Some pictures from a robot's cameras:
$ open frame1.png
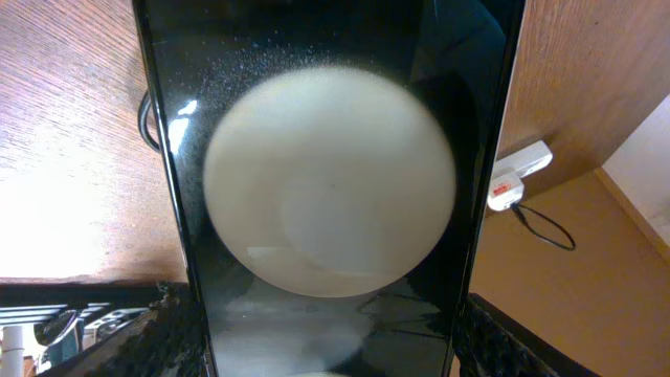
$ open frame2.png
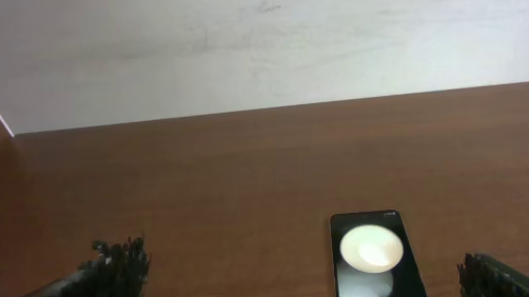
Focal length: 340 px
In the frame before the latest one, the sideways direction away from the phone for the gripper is right.
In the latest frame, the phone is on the right.
